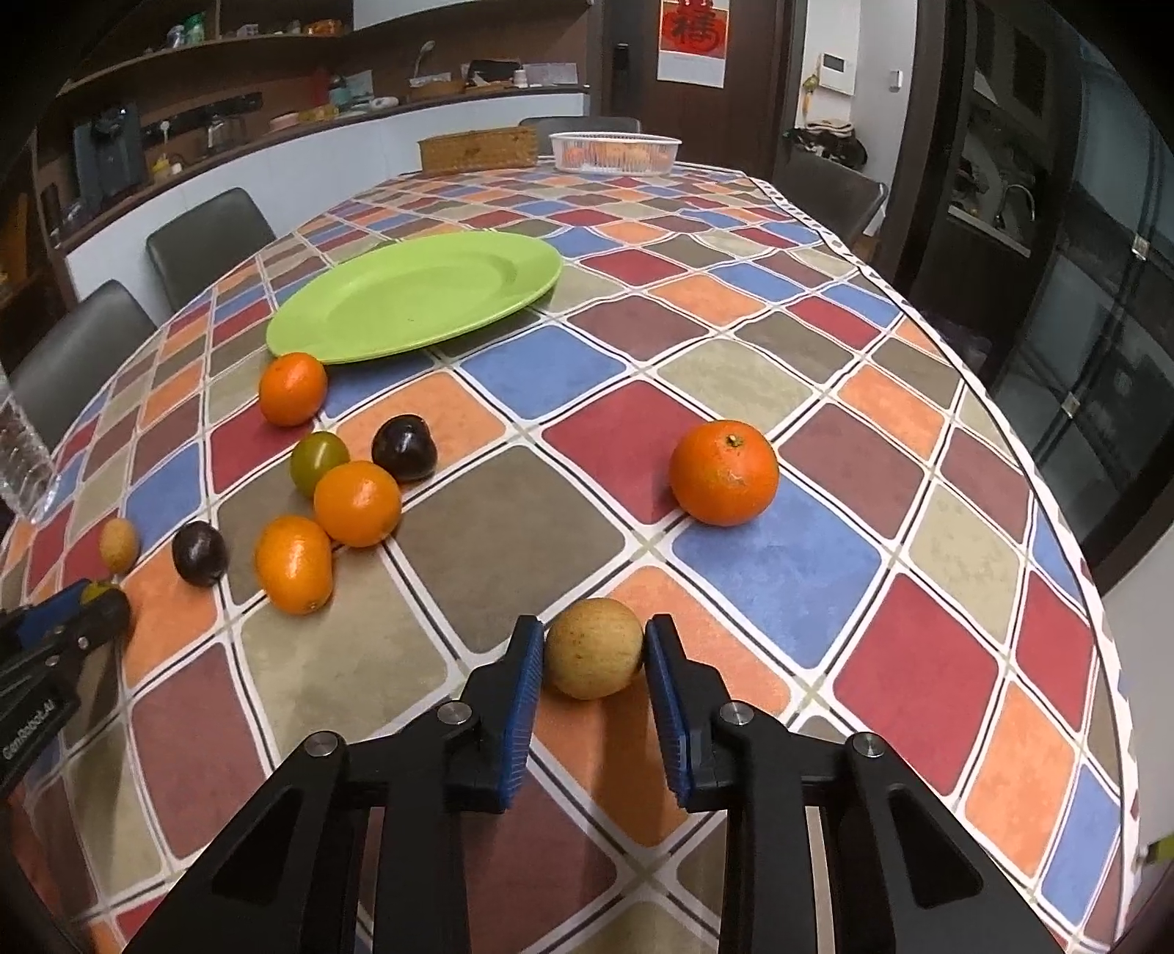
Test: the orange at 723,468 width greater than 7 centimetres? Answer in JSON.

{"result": false}

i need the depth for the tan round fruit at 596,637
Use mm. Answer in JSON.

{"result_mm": 111}

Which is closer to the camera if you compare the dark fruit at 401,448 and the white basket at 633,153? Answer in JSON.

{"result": "dark fruit"}

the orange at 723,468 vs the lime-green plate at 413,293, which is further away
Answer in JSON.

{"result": "lime-green plate"}

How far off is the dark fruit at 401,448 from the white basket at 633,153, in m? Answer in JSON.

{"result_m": 0.794}

